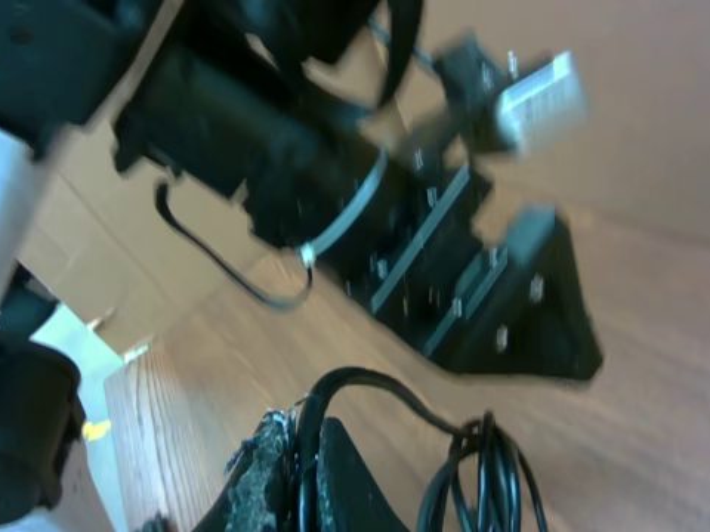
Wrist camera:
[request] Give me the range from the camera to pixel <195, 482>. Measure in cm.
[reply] Pixel <195, 482> sits about 66.0 cm away.
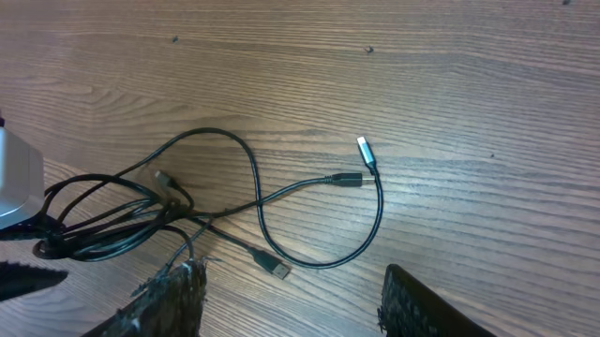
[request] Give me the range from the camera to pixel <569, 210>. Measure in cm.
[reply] Pixel <569, 210> sits about 24.7 cm away.
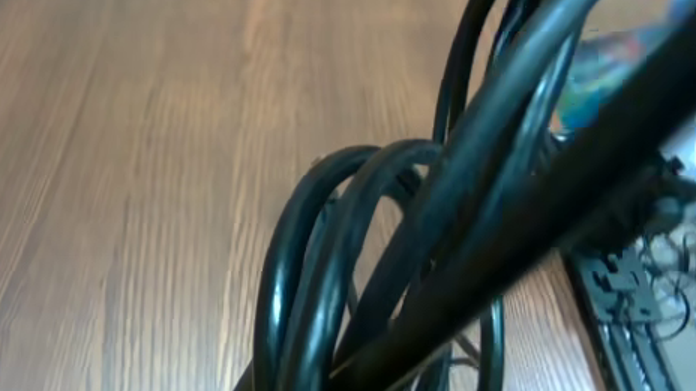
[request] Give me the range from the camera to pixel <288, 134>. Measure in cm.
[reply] Pixel <288, 134> sits about 61.8 cm away.
